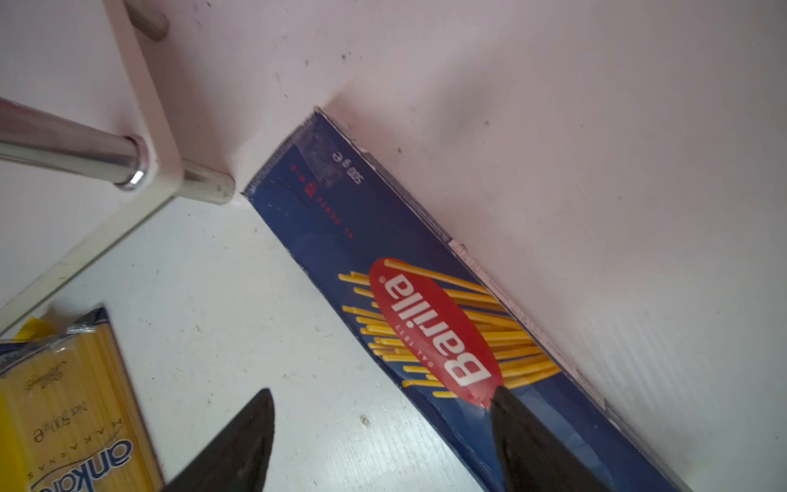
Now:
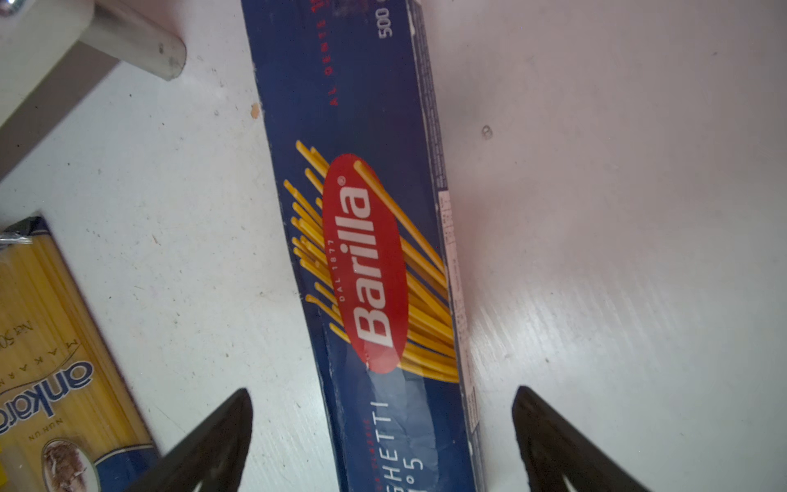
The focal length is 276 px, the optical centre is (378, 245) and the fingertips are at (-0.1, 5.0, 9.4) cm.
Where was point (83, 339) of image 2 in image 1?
[126, 418]
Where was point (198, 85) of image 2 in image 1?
[244, 208]
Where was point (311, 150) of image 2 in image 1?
[351, 274]
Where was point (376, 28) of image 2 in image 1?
[353, 180]
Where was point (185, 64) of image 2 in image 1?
[233, 193]
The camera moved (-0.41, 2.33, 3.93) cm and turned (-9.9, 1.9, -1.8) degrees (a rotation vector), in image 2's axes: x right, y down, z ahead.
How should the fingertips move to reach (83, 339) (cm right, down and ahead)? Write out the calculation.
Same point in image 1: (126, 418)
Lens distortion: small
Corrected for the turn = (126, 418) rotated by (9.9, -1.9, 1.8) degrees = (127, 354)
Shift in x = 127 − 83 = 44 px
Pixels from centre = 127 − 378 = -251 px
Depth = (focal length × move right − pixels from centre × move ahead) / shift = (276 × (-0.41) − (-251) × 3.93) / 44 = (-113.16 − (-986.43)) / 44 = 873.27 / 44 = 19.8 cm
Right of the camera ≈ -21.2 cm
Down from the camera ≈ 6.4 cm
From the fingertips = (right, down, depth) − fingertips = (-21.2, 6.4, 19.8) − (-0.1, 5.0, 9.4) = (-21.1, 1.4, 10.4) cm
Would the fingertips close on that exact spot? no
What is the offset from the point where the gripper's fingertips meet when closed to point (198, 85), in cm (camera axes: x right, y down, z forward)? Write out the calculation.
Same point in image 1: (244, 208)
Lens distortion: small, but non-square pixels can throw off triangulation
Depth by eye ≈ 16.3 cm
Right of the camera ≈ -10.6 cm
Down from the camera ≈ -8.8 cm
From the fingertips = (right, down, depth) − fingertips = (-10.6, -8.8, 16.3) − (-0.1, 5.0, 9.4) = (-10.5, -13.8, 6.9) cm
Would the fingertips close on that exact spot? no
